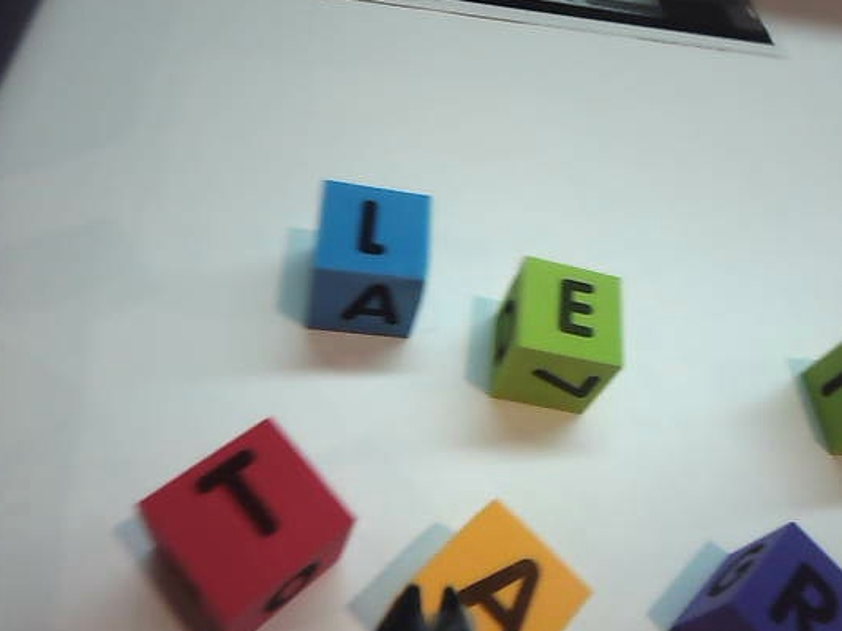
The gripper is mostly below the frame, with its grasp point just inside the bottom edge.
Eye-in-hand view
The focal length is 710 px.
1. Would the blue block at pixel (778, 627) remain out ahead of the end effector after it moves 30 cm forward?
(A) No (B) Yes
(A) No
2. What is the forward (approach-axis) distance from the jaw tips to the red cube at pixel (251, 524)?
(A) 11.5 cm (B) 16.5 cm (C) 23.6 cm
(A) 11.5 cm
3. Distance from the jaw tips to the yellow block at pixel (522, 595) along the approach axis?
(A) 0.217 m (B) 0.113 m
(B) 0.113 m
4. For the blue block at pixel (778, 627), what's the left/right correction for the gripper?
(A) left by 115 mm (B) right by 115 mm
(B) right by 115 mm
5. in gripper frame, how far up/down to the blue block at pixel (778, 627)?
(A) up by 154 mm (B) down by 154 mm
(B) down by 154 mm
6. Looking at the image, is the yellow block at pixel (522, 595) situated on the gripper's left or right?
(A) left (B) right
(B) right
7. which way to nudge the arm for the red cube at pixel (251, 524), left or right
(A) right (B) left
(B) left
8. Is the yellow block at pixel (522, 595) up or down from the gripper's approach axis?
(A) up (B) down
(B) down
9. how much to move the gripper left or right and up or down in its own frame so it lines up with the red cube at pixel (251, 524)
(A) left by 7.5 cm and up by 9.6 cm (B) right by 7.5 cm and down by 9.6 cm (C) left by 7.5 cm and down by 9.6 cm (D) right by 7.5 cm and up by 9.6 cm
(C) left by 7.5 cm and down by 9.6 cm
